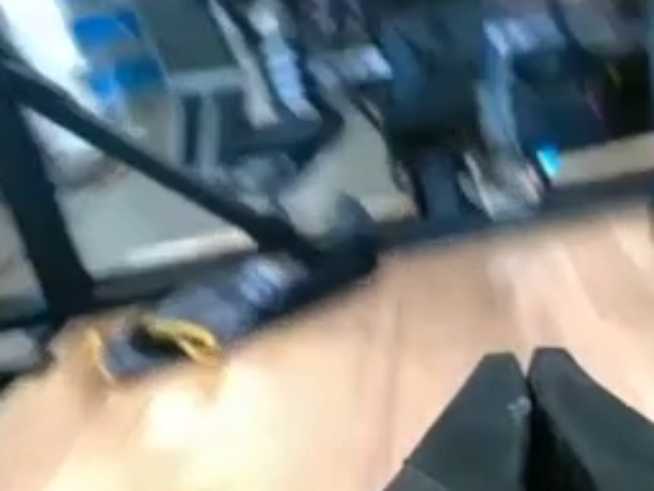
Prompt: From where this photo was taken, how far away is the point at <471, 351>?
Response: 53.6 cm from the camera.

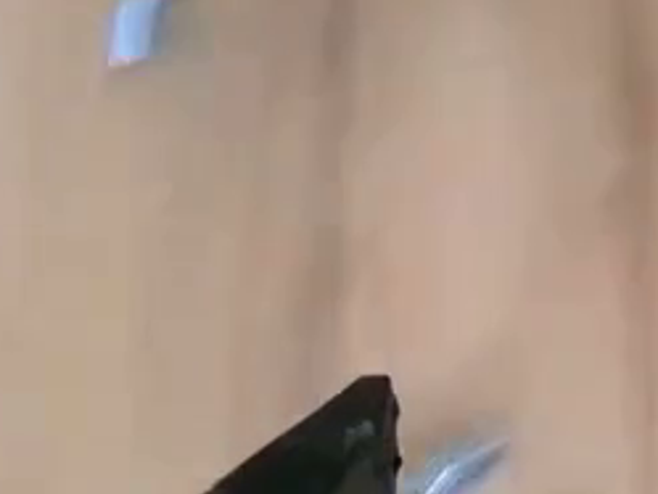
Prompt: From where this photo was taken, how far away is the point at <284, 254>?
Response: 29.5 cm from the camera.

